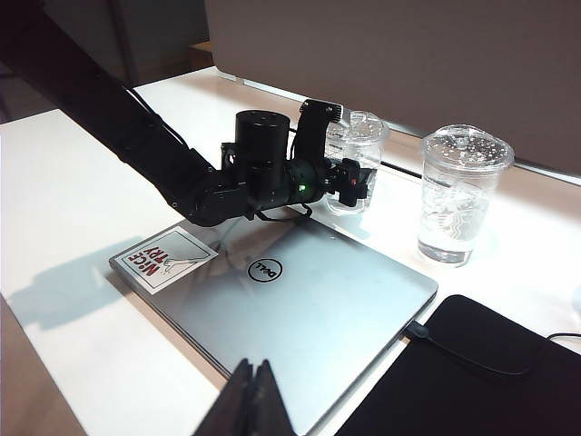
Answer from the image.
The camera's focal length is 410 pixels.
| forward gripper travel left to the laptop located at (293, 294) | 275 mm |
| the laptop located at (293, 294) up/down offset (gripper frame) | 224 mm down |
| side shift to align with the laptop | 1 mm right |
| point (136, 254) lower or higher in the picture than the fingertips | higher |
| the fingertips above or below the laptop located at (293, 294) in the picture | below |
